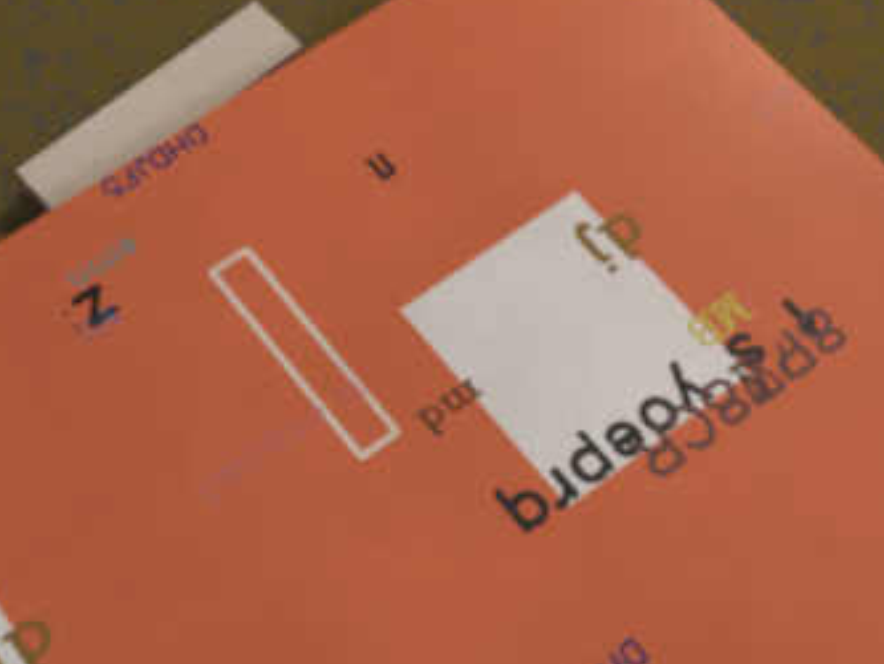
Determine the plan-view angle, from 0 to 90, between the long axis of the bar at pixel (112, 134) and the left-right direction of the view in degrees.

42 deg

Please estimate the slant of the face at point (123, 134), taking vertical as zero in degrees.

90 deg

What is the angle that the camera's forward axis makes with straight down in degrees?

28 deg

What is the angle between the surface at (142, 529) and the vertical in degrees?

90 deg

